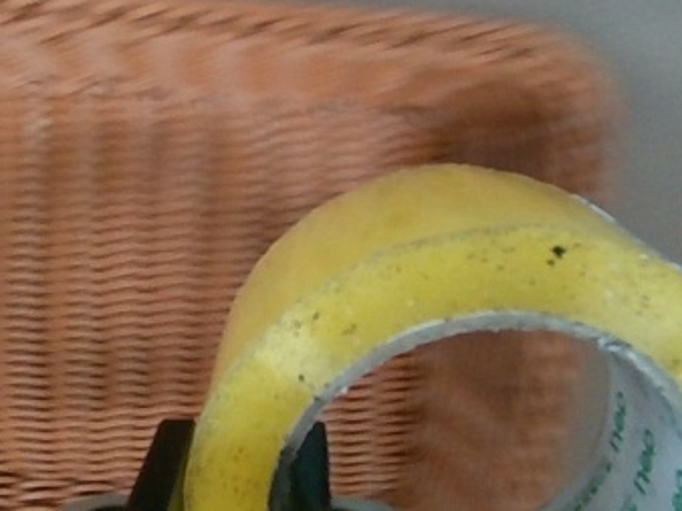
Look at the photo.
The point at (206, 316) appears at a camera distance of 317 millimeters.
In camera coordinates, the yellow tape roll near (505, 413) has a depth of 291 millimeters.
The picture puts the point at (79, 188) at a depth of 293 millimeters.
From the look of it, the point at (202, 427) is 132 millimeters from the camera.
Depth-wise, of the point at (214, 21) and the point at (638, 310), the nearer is the point at (638, 310).
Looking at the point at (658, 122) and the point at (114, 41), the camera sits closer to the point at (114, 41).
